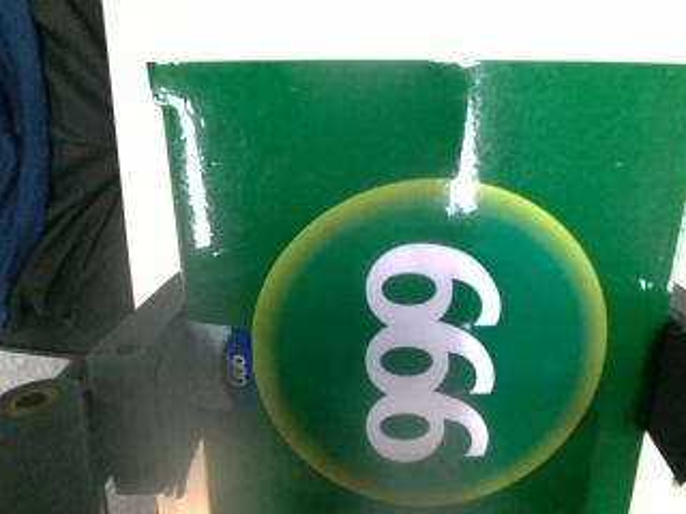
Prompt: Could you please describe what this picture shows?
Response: A shiny green item with a yellow-edged circle and large white digits rests on a white surface between dark gripper jaws, with dark and blue fabric at the left.

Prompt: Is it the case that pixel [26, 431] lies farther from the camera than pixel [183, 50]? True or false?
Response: False

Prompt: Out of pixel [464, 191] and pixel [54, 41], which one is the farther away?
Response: Pixel [54, 41]

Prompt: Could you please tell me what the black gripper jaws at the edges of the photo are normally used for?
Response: They are normally used for grasping and holding objects.

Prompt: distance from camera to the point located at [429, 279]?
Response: 6.9 cm

